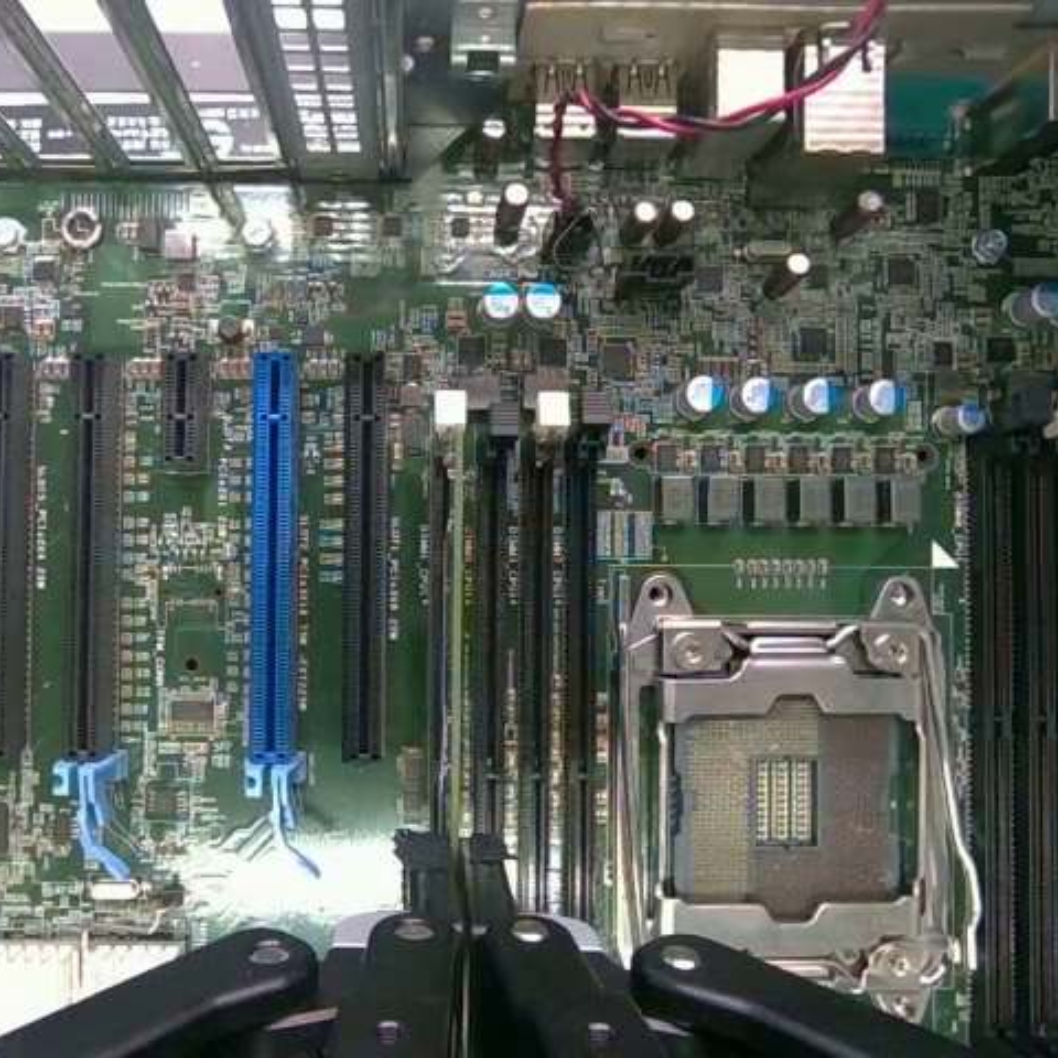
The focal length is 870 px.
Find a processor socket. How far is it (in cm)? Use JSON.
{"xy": [787, 772], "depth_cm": 19.9}
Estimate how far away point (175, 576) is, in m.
0.202
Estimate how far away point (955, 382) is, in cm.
20.4
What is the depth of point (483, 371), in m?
0.204
